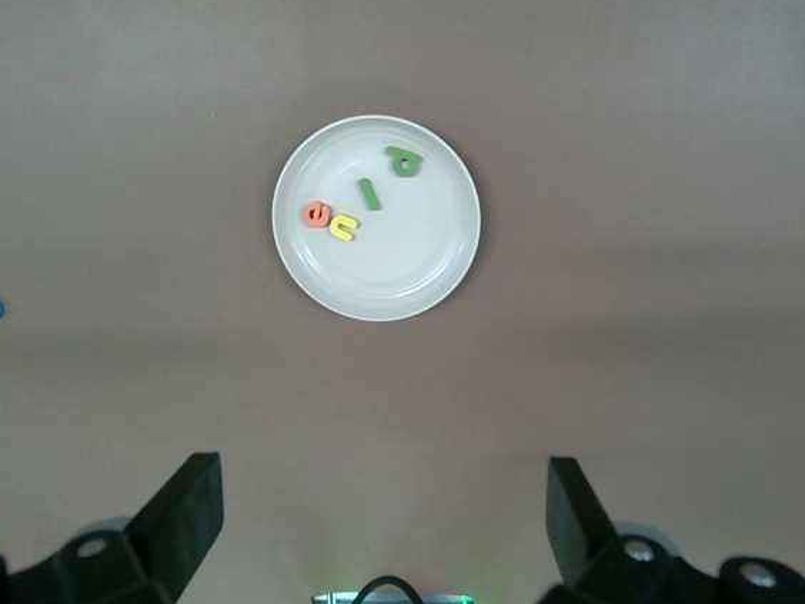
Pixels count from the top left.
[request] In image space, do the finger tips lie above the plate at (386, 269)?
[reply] No.
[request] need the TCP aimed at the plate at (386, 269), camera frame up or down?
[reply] Up.
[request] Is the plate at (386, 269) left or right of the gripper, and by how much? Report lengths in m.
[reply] 0.026 meters to the left.
